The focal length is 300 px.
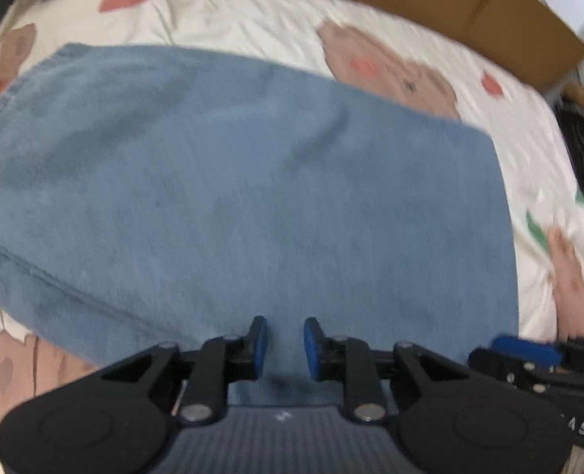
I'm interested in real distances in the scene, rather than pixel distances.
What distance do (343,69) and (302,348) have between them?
227 mm

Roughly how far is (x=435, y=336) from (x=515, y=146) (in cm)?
26.4

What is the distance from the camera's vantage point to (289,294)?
13.4 cm

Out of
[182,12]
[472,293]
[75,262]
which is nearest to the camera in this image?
[75,262]

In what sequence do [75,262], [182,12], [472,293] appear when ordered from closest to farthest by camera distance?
[75,262], [472,293], [182,12]

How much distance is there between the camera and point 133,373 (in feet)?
0.237

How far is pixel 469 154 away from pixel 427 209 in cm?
7.4

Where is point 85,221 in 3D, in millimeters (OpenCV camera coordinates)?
(-101, -9, 117)

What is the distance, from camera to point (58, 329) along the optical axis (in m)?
0.101

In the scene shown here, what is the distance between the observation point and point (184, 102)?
0.520 ft

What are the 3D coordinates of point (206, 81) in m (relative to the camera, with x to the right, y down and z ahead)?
(-0.055, -0.103, 0.168)

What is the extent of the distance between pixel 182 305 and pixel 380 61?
0.280 meters

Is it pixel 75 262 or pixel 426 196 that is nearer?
pixel 75 262

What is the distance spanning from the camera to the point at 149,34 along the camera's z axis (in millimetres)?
233

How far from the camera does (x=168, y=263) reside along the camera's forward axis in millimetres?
123

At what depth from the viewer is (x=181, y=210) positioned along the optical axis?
0.442ft

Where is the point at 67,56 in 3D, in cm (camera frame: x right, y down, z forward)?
(-17.2, -14.5, 14.3)

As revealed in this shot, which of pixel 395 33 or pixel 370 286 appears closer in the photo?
pixel 370 286

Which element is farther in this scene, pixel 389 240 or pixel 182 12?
pixel 182 12

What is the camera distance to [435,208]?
0.169 meters

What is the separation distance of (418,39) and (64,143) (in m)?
0.417

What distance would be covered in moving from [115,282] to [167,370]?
5.8 cm

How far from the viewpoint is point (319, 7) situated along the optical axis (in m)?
0.285
